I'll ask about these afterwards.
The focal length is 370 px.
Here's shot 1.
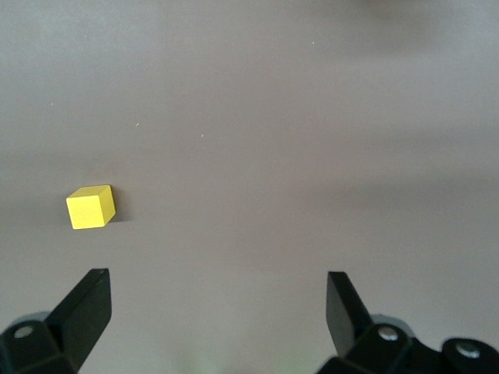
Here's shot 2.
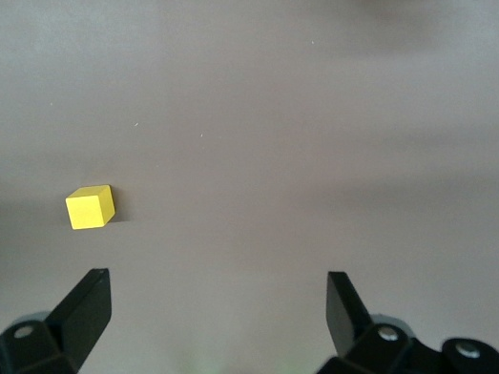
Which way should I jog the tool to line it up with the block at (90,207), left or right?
left
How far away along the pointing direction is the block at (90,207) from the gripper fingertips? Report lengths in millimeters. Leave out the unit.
365
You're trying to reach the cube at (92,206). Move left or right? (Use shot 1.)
left
